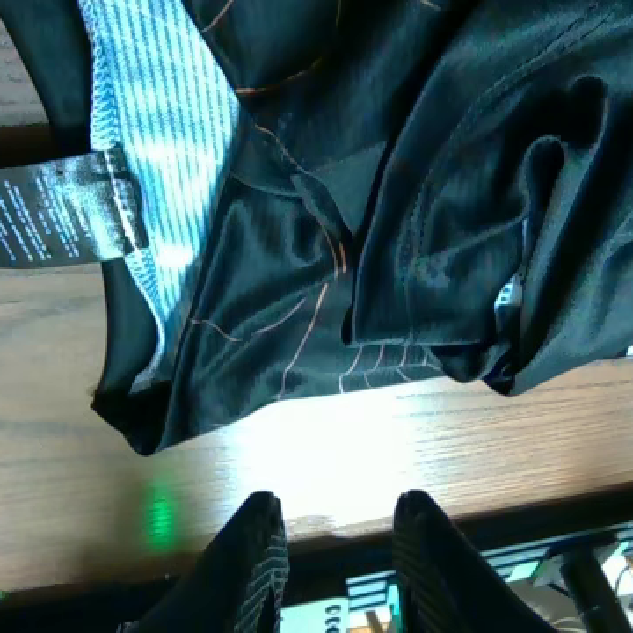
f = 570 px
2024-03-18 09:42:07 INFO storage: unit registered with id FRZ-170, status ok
<question>does the point at x=9, y=210 fall within 220 millimetres of gripper tips
True or false?</question>
<answer>true</answer>
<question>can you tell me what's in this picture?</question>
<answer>a crumpled piece of dark fabric with orange-brown stitching lines, a light striped patch and a printed tag lies on a wooden surface, with two dark gripper fingers at the bottom.</answer>
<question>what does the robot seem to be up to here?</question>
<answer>probably handling or folding some clothing</answer>
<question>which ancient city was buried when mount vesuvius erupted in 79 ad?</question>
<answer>pompeii (herculaneum was buried too)</answer>
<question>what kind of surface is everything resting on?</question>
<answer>it's a light wooden surface with visible grain.</answer>
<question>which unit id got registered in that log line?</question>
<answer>the registered unit id is FRZ-170.</answer>
